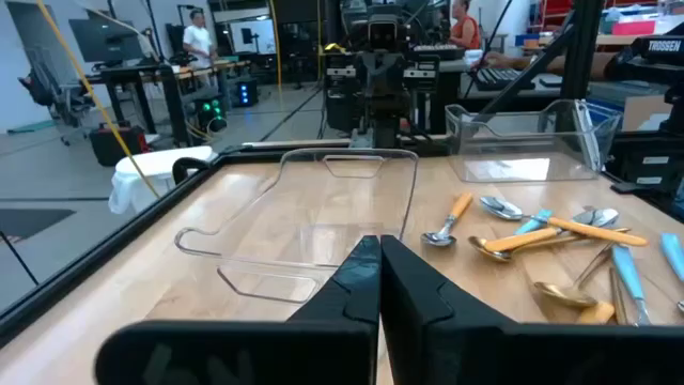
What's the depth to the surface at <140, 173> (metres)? Roughly 1.479 metres from the viewpoint.
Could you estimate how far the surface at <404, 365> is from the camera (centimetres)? About 7.8 centimetres.
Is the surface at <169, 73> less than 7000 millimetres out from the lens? yes
